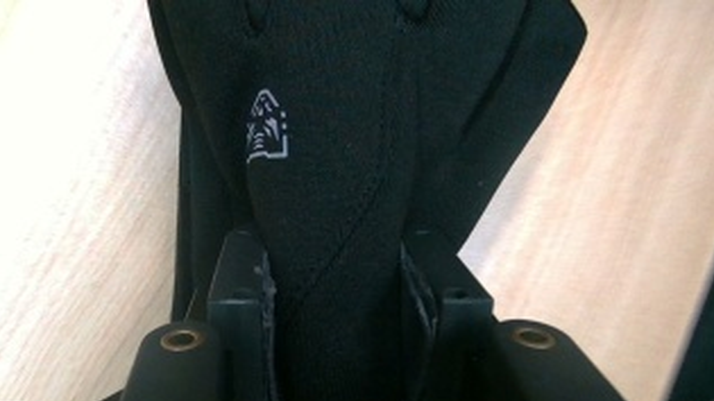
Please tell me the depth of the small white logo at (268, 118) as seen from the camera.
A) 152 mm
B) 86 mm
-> B) 86 mm
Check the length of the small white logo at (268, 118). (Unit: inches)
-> 0.5 in
